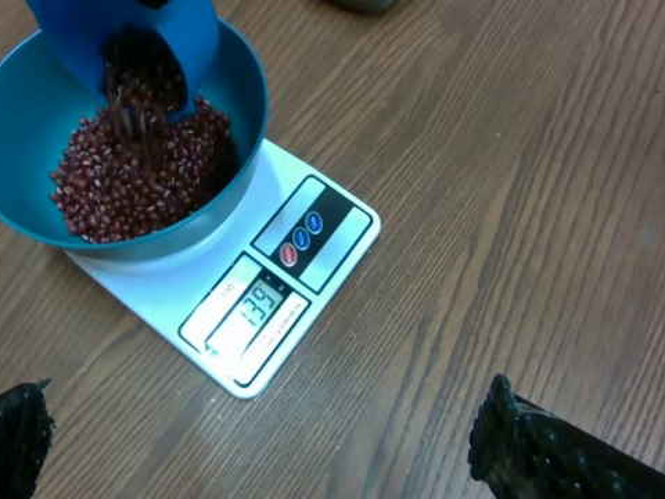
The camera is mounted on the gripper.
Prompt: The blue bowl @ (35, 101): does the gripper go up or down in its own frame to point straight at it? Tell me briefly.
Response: You'd move up.

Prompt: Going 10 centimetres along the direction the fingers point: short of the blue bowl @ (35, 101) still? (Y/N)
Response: Y

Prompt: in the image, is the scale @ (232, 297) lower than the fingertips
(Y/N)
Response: N.

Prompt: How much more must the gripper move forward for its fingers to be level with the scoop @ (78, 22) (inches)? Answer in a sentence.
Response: The forward offset of the scoop @ (78, 22) from the gripper's fingertips along the gripper's axis is 7.1 inches.

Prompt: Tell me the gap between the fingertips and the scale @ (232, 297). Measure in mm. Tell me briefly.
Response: The scale @ (232, 297) sits 189 millimetres from the gripper's fingertips.

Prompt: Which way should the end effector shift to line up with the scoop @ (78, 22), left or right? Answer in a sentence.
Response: Relative to the end effector, the scoop @ (78, 22) falls on the left.

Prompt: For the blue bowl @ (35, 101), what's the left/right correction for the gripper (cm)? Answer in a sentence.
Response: Measured sideways from the fingers, the position of the blue bowl @ (35, 101) is 14.8 centimetres left.

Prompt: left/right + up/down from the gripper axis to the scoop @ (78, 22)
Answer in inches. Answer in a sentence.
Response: It's 3.7 inches left and 3.0 inches up in the gripper's frame.

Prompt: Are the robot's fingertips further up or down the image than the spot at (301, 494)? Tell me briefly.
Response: The robot's fingertips are further up in the image.

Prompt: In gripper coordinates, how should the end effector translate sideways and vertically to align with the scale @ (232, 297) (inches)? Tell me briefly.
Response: The gripper should go 0.9 inches left and 3.1 inches down.

